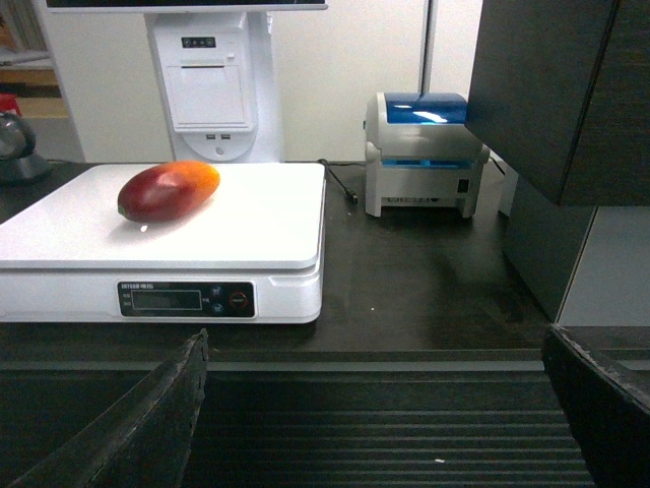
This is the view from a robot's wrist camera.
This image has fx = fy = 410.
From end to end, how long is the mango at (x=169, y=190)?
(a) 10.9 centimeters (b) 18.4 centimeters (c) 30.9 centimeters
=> a
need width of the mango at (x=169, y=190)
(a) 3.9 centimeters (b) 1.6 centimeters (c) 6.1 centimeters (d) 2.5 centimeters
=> c
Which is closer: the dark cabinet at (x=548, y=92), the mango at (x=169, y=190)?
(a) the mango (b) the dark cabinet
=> b
